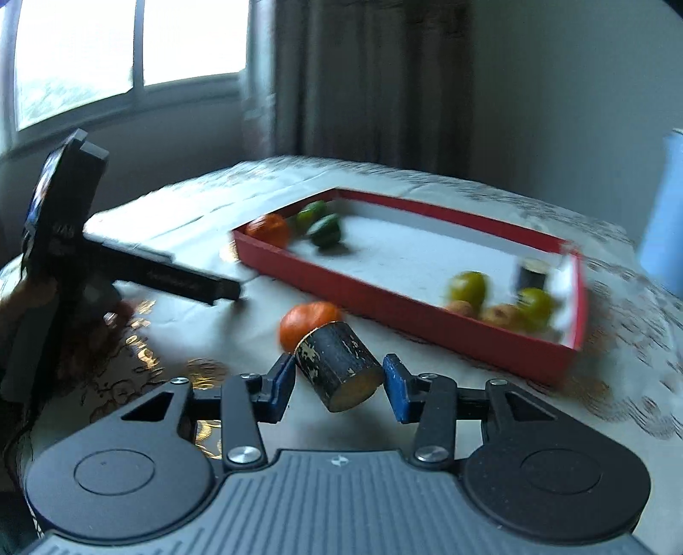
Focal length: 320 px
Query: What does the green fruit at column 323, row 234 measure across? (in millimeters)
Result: 34
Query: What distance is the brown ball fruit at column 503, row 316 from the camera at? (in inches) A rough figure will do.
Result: 8
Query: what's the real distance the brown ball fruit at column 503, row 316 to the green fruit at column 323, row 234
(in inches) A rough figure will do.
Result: 8
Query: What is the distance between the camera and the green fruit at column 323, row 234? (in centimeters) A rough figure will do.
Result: 32
